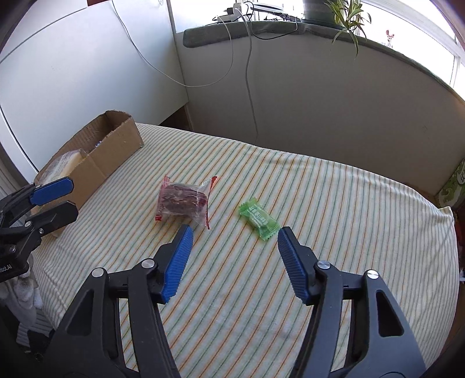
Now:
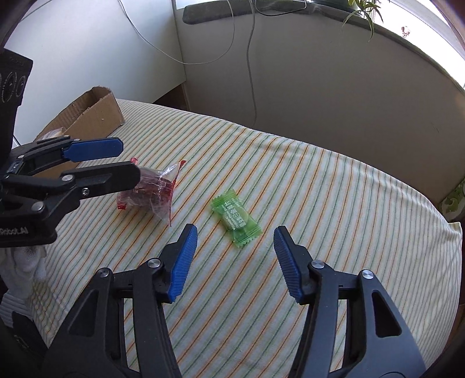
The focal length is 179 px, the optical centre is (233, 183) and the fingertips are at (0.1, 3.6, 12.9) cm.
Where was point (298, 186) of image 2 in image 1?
[304, 190]
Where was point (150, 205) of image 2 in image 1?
[189, 213]
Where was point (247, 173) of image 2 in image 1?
[263, 183]
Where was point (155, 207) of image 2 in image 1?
[194, 214]
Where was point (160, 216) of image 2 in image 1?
[198, 221]
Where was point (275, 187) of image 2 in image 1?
[286, 193]
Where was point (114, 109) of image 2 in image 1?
[134, 132]
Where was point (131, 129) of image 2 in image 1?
[153, 151]
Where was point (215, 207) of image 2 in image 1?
[242, 212]
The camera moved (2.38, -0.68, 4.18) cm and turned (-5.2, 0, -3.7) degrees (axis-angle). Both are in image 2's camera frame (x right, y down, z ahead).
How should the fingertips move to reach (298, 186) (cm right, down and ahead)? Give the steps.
Same point in image 1: (304, 190)
Lens distortion: small
With the camera's turn undone = (304, 190) rotated by (5.2, 0, 3.7) degrees = (304, 178)
Shift in y = 178 - 186 = -8 px, too small to triangulate
Depth ~ 16.1 cm
Right of the camera ~ 6.1 cm
Down from the camera ~ 0.3 cm
From the fingertips = (right, down, depth) - fingertips = (6.1, 0.3, 16.1) - (0.1, 3.6, 12.9) = (6.0, -3.3, 3.2) cm
If I closed now, would that point be between the fingertips? no
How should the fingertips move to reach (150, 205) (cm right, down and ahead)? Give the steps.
Same point in image 1: (189, 213)
Lens distortion: too large to triangulate
Depth ~ 13.8 cm
Right of the camera ~ -7.0 cm
Down from the camera ~ 1.8 cm
From the fingertips = (right, down, depth) - fingertips = (-7.0, 1.8, 13.8) - (0.1, 3.6, 12.9) = (-7.1, -1.8, 0.9) cm
If I closed now, would that point be between the fingertips? no
